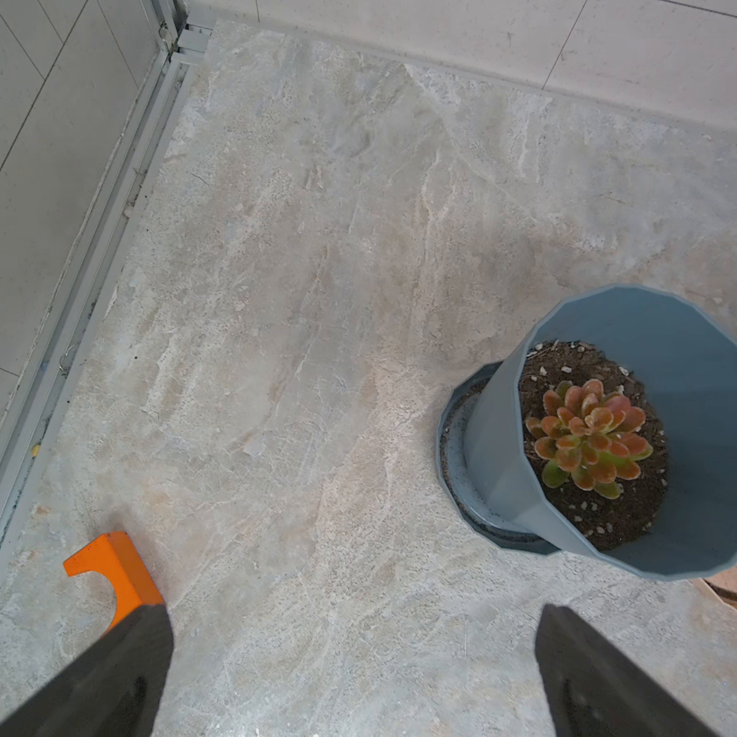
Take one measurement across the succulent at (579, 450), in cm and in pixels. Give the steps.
Actual size ≈ 6.5 cm
Endpoints: (553, 487), (621, 393)
Size in pixels = √((621 - 553)² + (487 - 393)²) = 116 px
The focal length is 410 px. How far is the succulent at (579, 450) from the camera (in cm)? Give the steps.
Distance = focal length · actual size / size in pixels = 410 · 6.5 / 116 = 23.0 cm
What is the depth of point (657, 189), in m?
0.40
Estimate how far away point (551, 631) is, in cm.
8.9
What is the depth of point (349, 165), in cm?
37.8
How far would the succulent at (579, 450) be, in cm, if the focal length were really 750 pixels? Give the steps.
Distance = focal length · actual size / size in pixels = 750 · 6.5 / 116 = 42.0 cm
